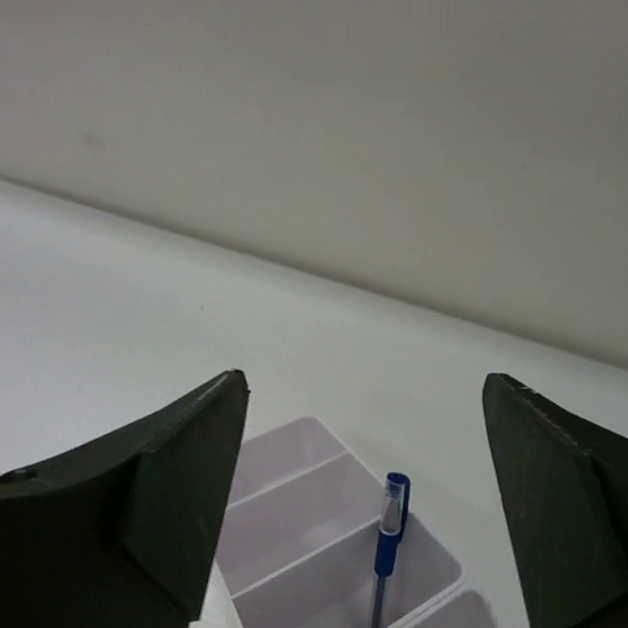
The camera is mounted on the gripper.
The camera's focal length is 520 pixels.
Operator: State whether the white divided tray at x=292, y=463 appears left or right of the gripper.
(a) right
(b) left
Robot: b
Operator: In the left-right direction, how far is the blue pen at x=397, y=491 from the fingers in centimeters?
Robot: 1.7 cm right
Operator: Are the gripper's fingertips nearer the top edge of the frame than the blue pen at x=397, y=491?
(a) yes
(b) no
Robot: a
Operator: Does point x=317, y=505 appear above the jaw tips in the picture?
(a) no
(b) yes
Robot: a
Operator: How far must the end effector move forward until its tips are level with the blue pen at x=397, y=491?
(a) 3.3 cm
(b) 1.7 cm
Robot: b
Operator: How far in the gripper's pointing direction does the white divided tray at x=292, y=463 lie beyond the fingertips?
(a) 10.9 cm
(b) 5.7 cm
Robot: b
